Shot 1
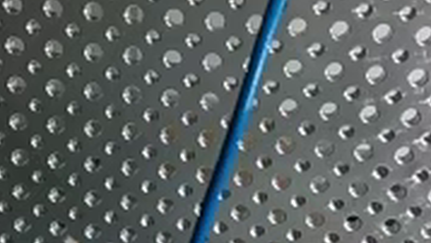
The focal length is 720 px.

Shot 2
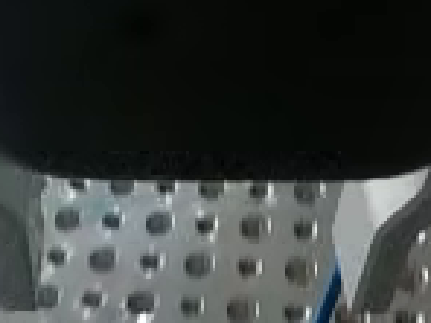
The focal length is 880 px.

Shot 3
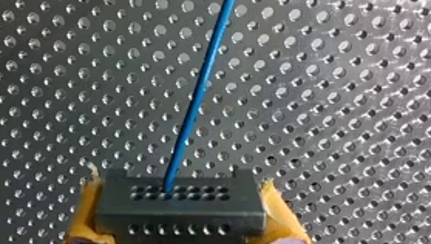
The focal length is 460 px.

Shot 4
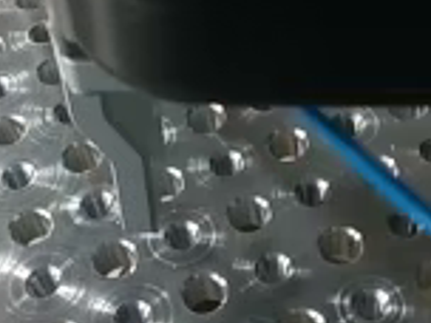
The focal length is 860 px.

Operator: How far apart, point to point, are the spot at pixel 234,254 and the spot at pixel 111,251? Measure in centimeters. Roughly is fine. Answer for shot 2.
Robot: 4 centimetres
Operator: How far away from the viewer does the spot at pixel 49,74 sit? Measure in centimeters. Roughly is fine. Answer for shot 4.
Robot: 21 centimetres
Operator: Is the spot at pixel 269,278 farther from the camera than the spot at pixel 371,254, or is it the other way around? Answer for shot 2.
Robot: The spot at pixel 269,278
